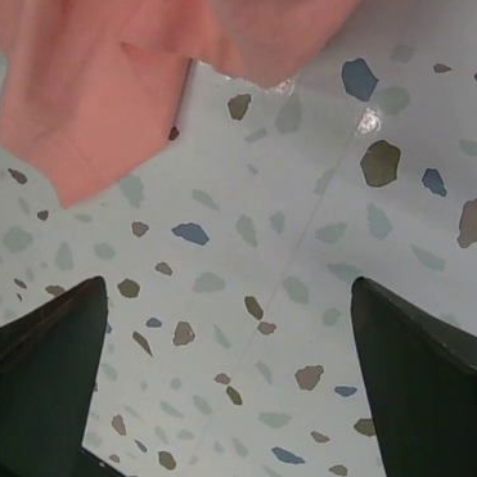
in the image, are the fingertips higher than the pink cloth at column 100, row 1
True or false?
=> False.
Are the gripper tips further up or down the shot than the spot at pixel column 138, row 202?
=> The gripper tips are further down in the shot.
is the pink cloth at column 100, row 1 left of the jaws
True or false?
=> true
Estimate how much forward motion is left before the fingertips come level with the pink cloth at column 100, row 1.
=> That'd be 12 cm.
